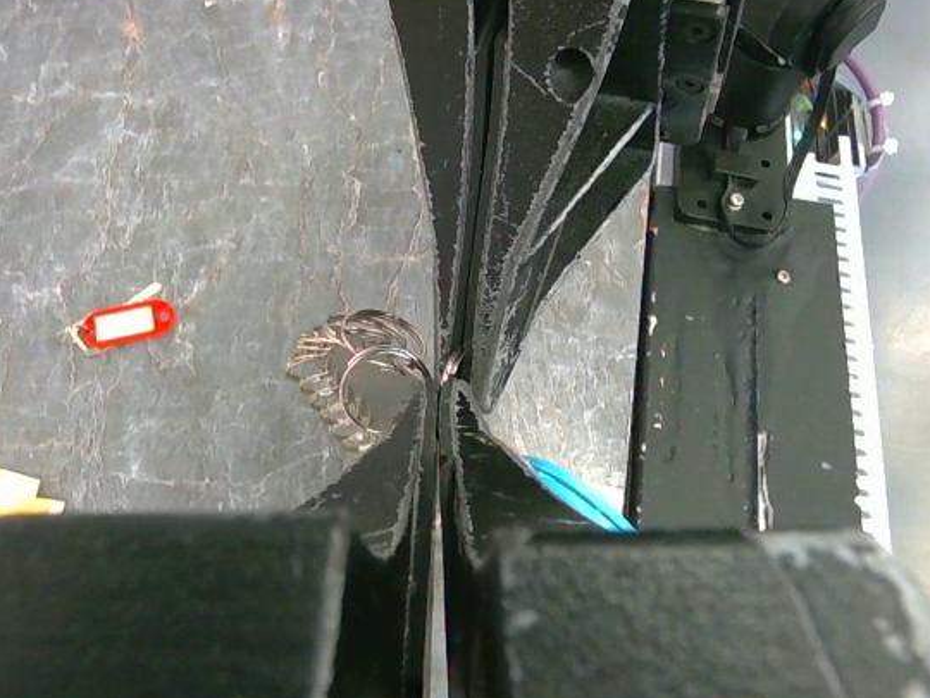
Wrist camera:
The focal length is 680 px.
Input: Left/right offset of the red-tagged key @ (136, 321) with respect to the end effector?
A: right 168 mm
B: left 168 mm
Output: B
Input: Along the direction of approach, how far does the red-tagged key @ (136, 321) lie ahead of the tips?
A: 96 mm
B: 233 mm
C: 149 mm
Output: C
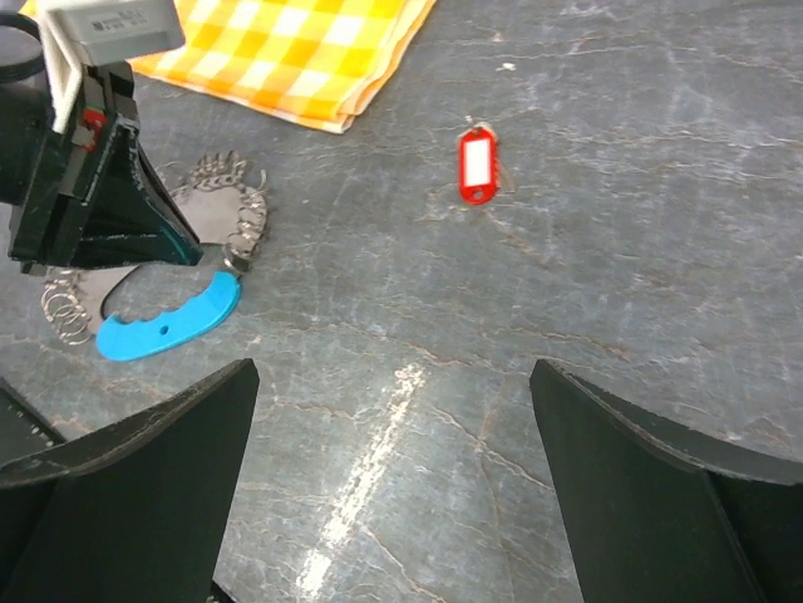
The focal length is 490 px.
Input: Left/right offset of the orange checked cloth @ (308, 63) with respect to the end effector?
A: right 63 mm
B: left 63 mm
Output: B
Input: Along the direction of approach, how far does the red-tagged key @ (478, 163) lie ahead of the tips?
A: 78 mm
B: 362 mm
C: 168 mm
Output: C
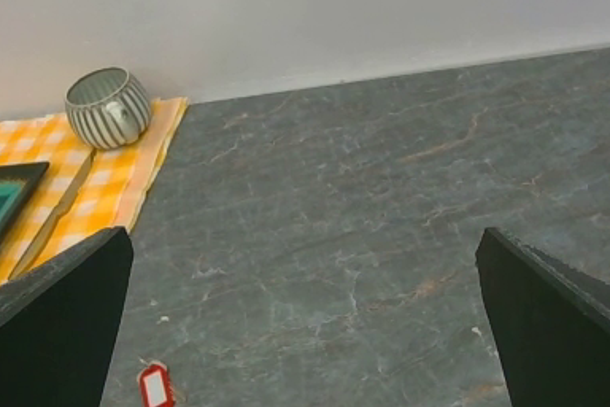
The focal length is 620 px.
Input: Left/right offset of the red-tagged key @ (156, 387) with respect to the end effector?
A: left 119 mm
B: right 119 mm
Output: A
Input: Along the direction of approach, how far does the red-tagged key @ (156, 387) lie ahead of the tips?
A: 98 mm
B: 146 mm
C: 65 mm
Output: A
